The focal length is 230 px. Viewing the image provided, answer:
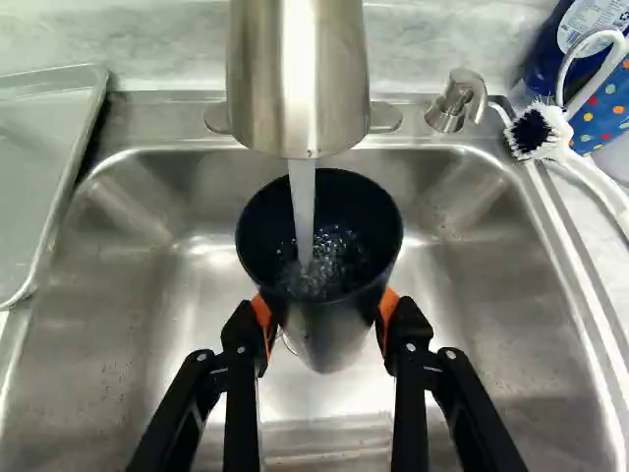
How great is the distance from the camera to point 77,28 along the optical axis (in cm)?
26.2

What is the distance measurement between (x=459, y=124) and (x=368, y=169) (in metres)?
0.134

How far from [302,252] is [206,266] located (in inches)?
13.82

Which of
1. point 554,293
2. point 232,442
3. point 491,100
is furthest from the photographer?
point 491,100

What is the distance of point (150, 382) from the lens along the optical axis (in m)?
0.339

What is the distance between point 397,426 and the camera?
0.089 meters

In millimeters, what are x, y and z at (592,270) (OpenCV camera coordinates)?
(296, 29, 250)

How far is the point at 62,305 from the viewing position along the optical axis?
0.228 m

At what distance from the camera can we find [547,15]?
28.9 centimetres

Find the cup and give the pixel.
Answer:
(329, 330)

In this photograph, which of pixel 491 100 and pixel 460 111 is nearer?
pixel 460 111

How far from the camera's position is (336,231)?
14.7 cm

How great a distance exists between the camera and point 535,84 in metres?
0.323

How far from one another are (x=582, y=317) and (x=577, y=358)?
4.1cm

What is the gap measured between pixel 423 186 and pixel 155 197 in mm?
397

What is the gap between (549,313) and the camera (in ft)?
0.832

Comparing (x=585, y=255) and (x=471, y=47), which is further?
(x=471, y=47)

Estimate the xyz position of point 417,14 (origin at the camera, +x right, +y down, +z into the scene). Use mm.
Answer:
(115, -285, 283)
